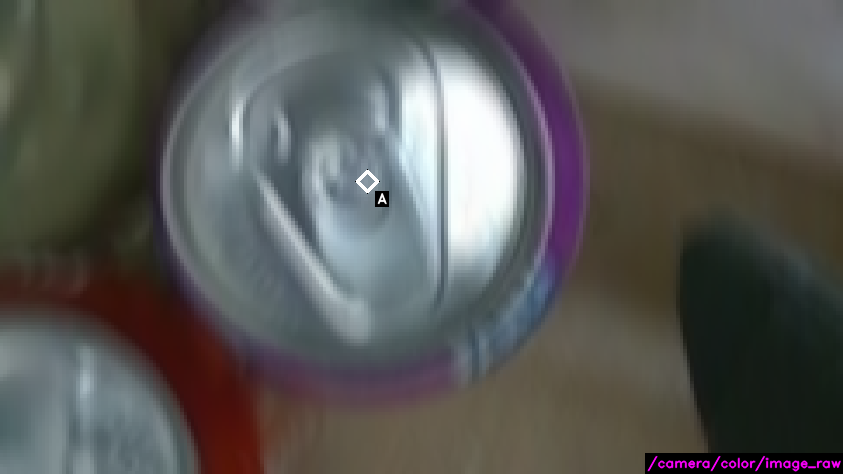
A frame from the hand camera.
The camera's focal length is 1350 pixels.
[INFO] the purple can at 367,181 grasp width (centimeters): 6.0
